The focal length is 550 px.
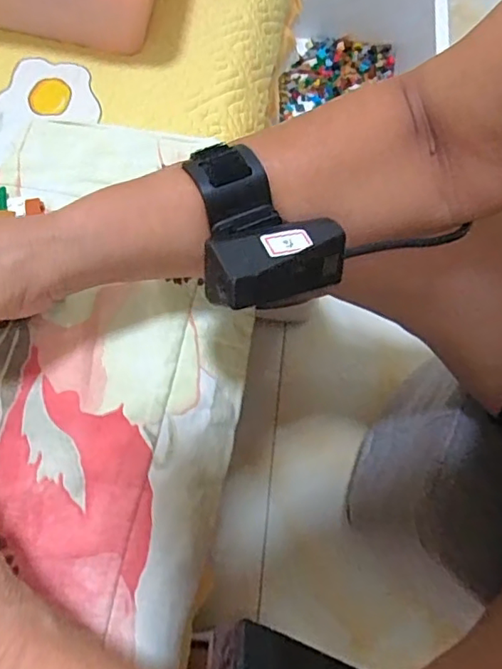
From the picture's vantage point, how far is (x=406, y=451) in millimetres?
625

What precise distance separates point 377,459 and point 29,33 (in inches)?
22.81

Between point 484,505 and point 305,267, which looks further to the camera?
point 484,505

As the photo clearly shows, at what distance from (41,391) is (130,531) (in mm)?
87

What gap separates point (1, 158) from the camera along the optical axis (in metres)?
0.343

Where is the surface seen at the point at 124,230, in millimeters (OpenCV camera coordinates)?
(-61, -51, 251)

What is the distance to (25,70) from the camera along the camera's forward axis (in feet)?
1.201

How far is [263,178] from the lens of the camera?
272mm

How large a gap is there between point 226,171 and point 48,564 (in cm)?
21.4

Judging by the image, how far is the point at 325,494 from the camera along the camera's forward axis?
2.650 feet

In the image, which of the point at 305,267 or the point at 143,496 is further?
the point at 143,496

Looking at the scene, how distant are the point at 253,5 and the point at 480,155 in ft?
0.886

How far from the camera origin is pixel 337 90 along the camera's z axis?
0.951 metres

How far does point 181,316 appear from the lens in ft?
1.107

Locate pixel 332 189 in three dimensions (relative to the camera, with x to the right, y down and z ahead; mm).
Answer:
(41, -78, 285)

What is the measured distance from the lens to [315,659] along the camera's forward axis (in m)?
0.214

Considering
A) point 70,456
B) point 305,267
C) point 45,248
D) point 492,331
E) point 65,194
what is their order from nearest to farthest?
point 45,248, point 305,267, point 70,456, point 65,194, point 492,331

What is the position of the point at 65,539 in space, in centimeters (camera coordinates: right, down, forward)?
(-9.6, 9.9, 28.9)

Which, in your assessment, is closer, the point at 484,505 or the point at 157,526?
the point at 157,526

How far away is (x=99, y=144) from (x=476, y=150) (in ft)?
0.766

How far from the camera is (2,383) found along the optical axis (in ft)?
0.989

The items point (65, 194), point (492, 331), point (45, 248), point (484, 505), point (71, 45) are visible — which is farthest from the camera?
point (484, 505)

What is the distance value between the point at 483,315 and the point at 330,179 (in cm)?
20.6
